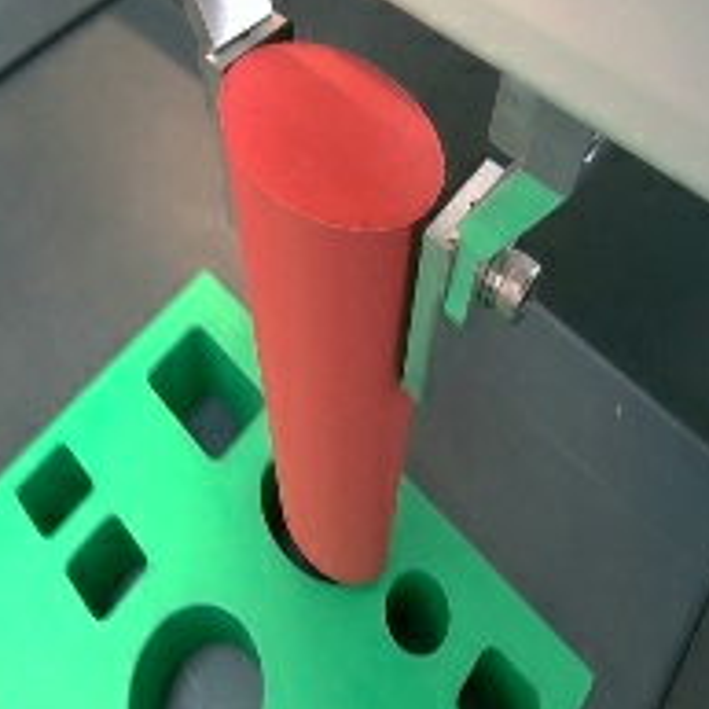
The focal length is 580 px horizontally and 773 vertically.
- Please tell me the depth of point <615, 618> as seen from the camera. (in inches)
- Approximately 11.4 in.
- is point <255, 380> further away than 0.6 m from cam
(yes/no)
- No.
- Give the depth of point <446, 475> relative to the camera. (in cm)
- Approximately 31.7 cm.
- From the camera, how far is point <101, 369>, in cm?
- Approximately 33.1 cm.
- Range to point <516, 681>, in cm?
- Approximately 23.3 cm.
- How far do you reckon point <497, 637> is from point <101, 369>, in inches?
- Approximately 9.6 in.
